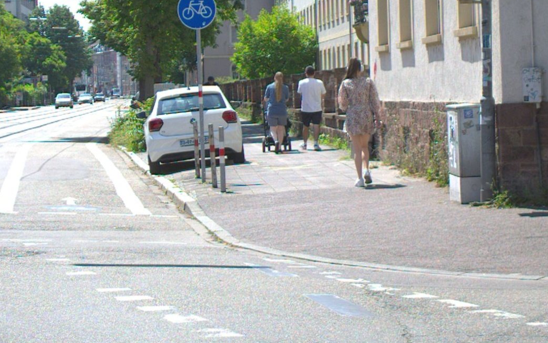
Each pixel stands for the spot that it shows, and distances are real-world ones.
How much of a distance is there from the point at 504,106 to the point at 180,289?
23.0ft

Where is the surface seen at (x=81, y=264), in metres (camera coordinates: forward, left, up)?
(15.70, 1.68, -0.80)

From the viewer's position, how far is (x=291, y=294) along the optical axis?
13.3 meters

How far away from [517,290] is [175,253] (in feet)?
14.2

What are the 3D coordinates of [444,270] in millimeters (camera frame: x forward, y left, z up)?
(15562, -1453, -842)

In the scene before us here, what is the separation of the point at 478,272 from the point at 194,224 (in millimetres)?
6165

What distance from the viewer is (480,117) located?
65.5 feet

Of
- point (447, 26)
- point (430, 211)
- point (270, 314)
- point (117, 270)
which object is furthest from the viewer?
point (447, 26)

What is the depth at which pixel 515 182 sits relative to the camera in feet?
64.0

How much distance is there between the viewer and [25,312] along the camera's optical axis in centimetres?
1201

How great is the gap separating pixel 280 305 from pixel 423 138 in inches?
521

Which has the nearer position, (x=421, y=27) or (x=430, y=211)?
(x=430, y=211)

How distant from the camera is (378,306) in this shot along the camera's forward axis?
12.6 meters

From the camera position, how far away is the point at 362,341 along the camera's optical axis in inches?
418

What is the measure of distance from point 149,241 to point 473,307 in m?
6.50

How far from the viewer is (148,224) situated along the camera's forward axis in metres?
20.8

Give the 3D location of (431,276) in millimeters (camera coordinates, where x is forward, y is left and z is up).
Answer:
(15149, -1308, -868)

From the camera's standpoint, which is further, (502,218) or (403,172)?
(403,172)

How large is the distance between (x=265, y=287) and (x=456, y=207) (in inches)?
252

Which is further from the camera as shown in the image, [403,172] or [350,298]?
[403,172]

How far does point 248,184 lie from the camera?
85.3 feet

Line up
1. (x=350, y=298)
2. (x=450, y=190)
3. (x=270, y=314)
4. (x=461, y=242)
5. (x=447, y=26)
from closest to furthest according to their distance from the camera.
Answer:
(x=270, y=314) → (x=350, y=298) → (x=461, y=242) → (x=450, y=190) → (x=447, y=26)

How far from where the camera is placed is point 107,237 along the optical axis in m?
18.7
